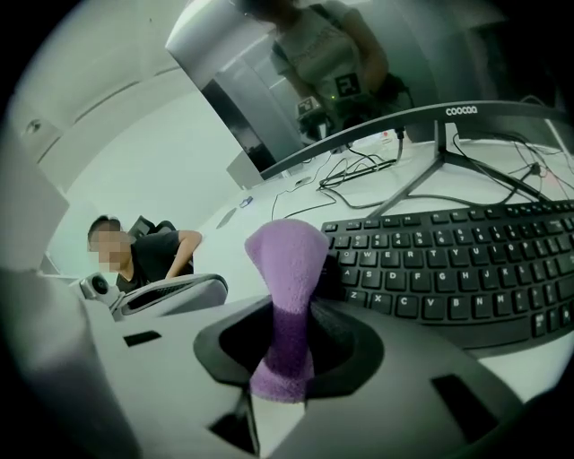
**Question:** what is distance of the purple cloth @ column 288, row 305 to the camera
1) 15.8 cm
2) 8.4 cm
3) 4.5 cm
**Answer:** 2) 8.4 cm

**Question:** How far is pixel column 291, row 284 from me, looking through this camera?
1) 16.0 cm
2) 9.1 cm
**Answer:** 2) 9.1 cm

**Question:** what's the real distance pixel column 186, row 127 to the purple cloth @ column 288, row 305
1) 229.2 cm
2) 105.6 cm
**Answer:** 1) 229.2 cm

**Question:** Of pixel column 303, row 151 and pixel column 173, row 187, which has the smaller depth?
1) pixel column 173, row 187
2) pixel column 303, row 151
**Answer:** 2) pixel column 303, row 151

